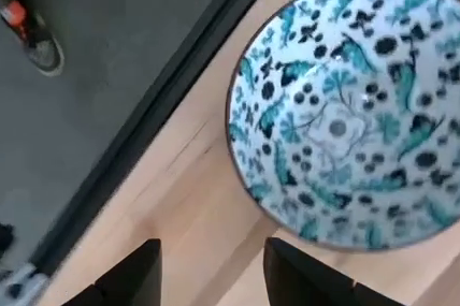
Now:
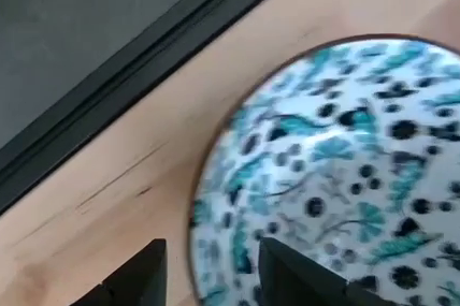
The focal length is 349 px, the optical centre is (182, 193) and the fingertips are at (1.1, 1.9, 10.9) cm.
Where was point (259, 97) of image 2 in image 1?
[255, 49]
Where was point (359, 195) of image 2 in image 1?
[372, 109]
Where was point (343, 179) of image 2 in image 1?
[355, 100]
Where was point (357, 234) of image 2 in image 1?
[381, 139]
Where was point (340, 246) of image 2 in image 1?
[367, 153]
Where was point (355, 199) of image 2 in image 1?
[369, 112]
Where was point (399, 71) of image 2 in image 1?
[354, 3]
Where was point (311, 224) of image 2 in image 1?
[338, 143]
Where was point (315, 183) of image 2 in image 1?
[332, 109]
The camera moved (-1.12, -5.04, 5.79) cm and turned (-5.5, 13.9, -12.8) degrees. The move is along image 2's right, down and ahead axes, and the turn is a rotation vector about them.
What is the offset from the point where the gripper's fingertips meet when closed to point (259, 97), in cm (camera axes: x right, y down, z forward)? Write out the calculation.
Same point in image 1: (255, 49)
Lens distortion: small
With the camera's turn undone = (255, 49) rotated by (5.5, -13.9, 12.8) degrees = (205, 25)
Parallax in y = 25 - 97 = -72 px
Pixels from centre = 25 - 193 = -168 px
Depth = (focal length * move down - pixels from centre * move ahead) / parallax = (349 * (-5.04) - (-168) * 5.79) / (-72) = (-1758.96 - (-972.72)) / (-72) = -786.24 / (-72) = 10.9 cm
Right of the camera = (x - centre x) * depth / focal length = (259 - 182) * 10.9 / 349 = 2.4 cm
Down from the camera = (y - centre y) * depth / focal length = (97 - 193) * 10.9 / 349 = -3.0 cm
From the fingertips = (right, down, depth) - fingertips = (2.4, -3.0, 10.9) - (1.1, 1.9, 10.9) = (1.3, -4.9, 0.0) cm
Between the fingers? no
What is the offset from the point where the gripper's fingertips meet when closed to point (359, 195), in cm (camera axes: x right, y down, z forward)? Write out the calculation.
Same point in image 1: (372, 109)
Lens distortion: small
With the camera's turn undone = (372, 109) rotated by (5.5, -13.9, 12.8) degrees = (292, 115)
Parallax in y = 115 - 195 = -80 px
Pixels from centre = 115 - 193 = -78 px
Depth = (focal length * move down - pixels from centre * move ahead) / parallax = (349 * (-5.04) - (-78) * 5.79) / (-80) = (-1758.96 - (-451.62)) / (-80) = -1307.34 / (-80) = 16.3 cm
Right of the camera = (x - centre x) * depth / focal length = (359 - 182) * 16.3 / 349 = 8.3 cm
Down from the camera = (y - centre y) * depth / focal length = (195 - 193) * 16.3 / 349 = 0.1 cm
From the fingertips = (right, down, depth) - fingertips = (8.3, 0.1, 16.3) - (1.1, 1.9, 10.9) = (7.2, -1.8, 5.4) cm
Between the fingers? no
